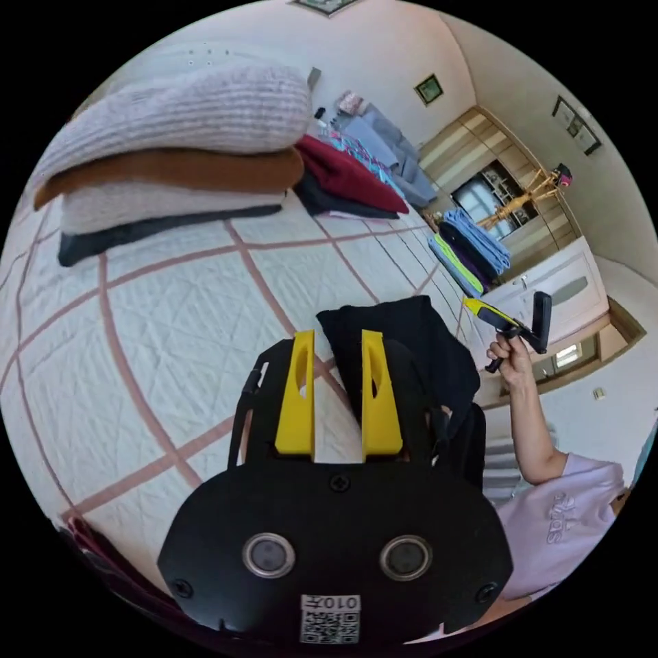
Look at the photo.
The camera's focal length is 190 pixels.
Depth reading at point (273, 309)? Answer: Maybe 0.266 m.
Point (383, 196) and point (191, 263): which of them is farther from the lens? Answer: Point (383, 196) is the more distant one.
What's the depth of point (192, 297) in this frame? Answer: Estimated at 0.206 m.
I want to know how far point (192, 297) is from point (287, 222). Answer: approx 0.253 m
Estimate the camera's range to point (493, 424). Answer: The camera is 1.389 m from point (493, 424).
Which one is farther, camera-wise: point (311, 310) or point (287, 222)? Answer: It would be point (287, 222).
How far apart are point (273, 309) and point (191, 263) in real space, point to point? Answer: It's about 0.139 m.
